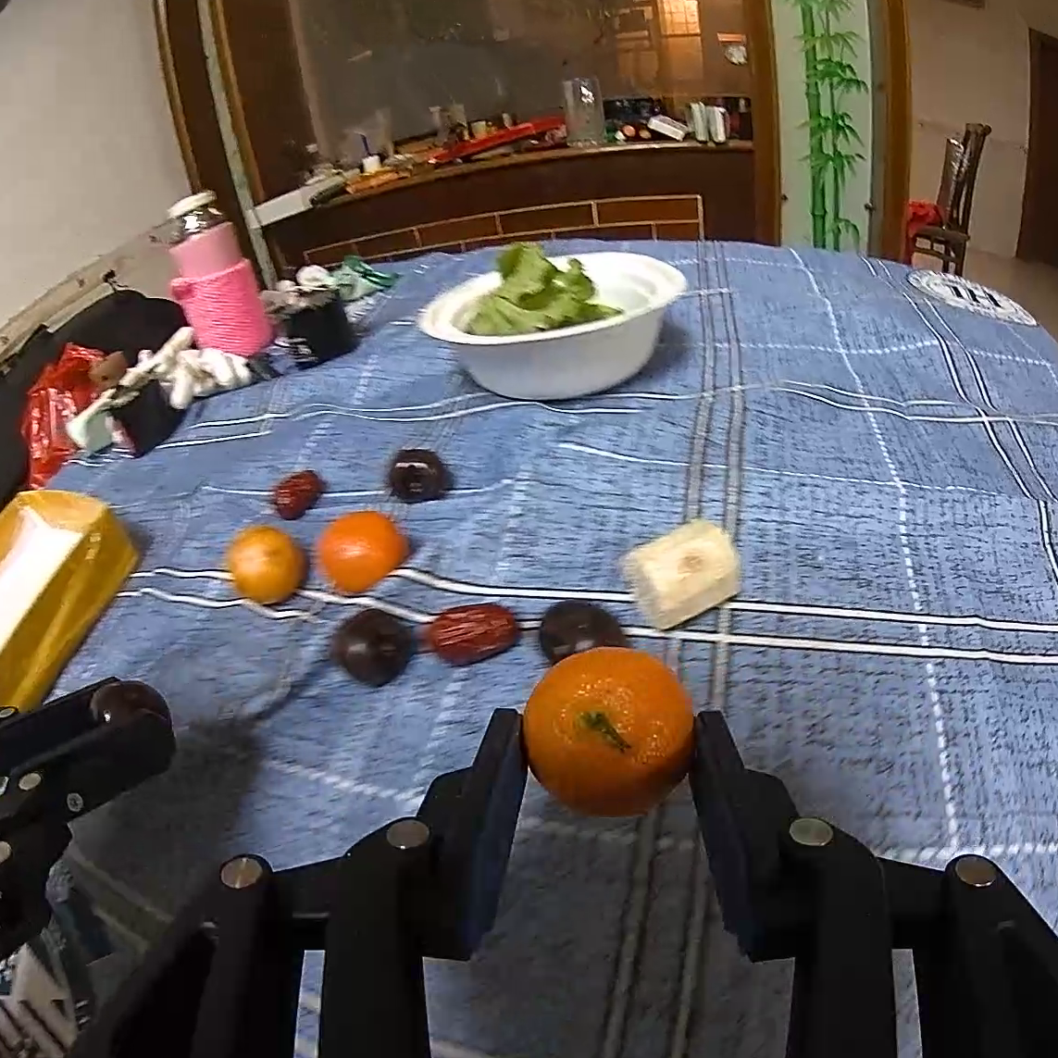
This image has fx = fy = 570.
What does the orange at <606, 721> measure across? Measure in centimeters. 3.3 centimeters
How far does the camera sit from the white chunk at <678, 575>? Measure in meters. 0.172 meters
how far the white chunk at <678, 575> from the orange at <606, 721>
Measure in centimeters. 7.7 centimeters
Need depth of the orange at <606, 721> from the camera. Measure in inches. 4.1 inches
